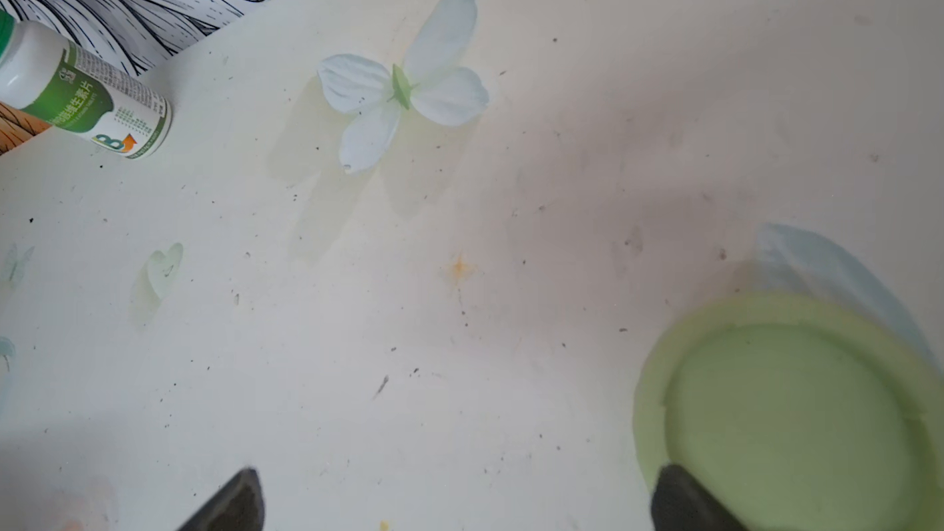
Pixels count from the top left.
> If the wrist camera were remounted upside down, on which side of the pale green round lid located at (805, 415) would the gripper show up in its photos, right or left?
right
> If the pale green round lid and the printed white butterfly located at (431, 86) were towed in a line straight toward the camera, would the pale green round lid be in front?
yes
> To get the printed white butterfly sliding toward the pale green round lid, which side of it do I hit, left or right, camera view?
left
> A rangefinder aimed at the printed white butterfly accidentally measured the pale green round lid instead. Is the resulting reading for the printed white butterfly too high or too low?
too low
